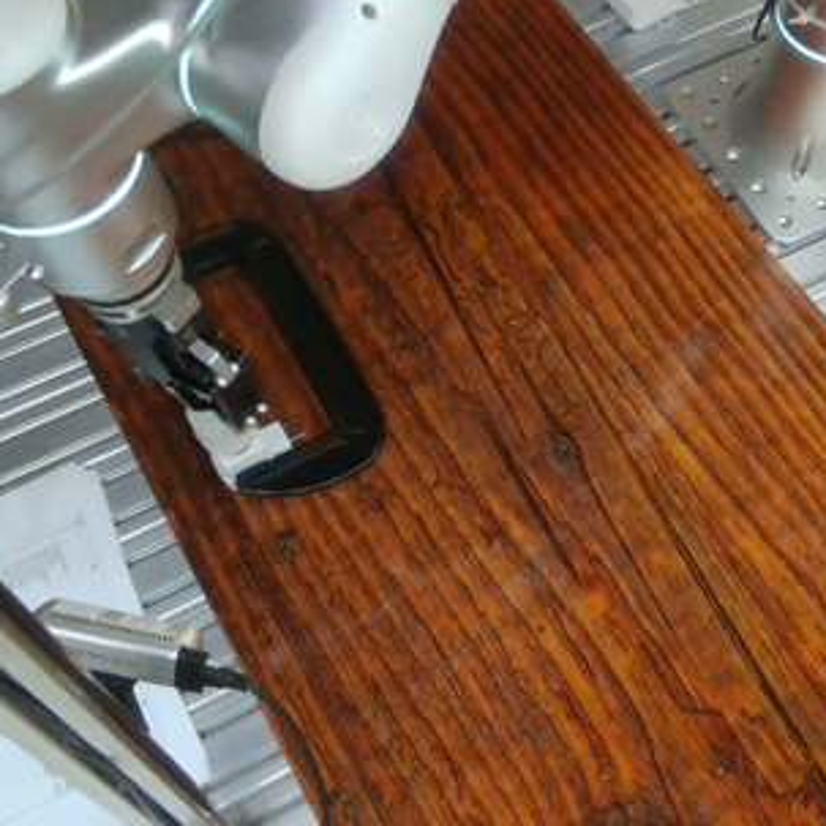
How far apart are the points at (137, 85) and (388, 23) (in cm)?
13.4
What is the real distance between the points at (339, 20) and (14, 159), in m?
0.18
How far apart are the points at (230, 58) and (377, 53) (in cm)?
7.3
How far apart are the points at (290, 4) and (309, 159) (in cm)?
7.5
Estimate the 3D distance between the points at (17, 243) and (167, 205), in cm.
8.8
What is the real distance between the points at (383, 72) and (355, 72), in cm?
1.7
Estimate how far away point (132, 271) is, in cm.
74.0
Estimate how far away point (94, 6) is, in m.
0.60
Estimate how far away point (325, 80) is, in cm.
60.3
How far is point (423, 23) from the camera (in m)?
0.63
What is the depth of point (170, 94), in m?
0.65
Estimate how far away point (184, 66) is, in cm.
63.6
